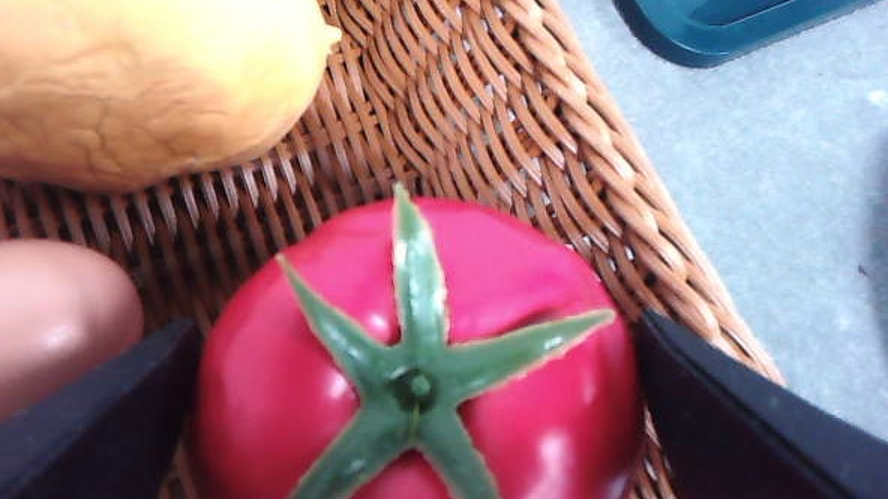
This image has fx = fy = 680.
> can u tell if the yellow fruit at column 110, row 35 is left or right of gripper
left
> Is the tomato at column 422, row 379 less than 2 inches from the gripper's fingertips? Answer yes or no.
yes
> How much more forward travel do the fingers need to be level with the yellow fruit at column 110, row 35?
2.6 centimetres
